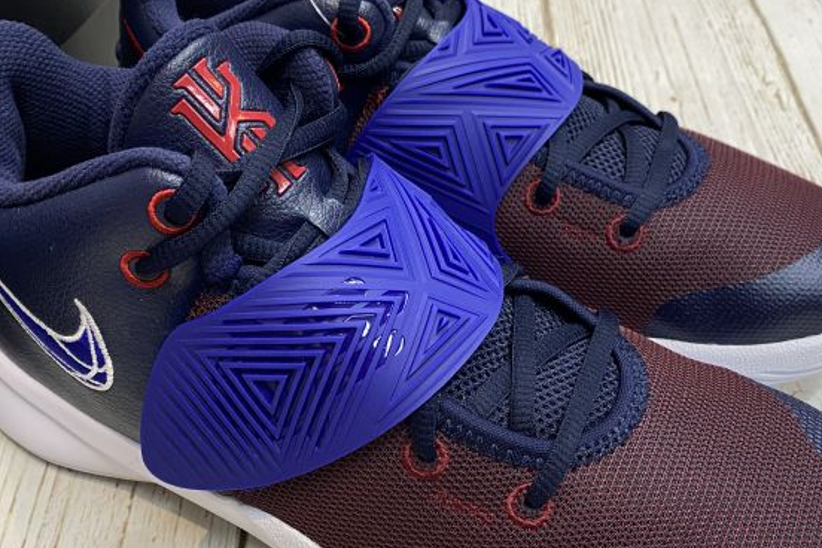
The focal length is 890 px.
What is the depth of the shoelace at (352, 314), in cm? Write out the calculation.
Opposite edges: (161, 344), (621, 344)
True size ≈ 11.5 cm
Apparent size = 621 − 161 = 460 px
Depth = focal length × true size ÷ apparent size = 890 × 11.5 ÷ 460 = 22.2 cm
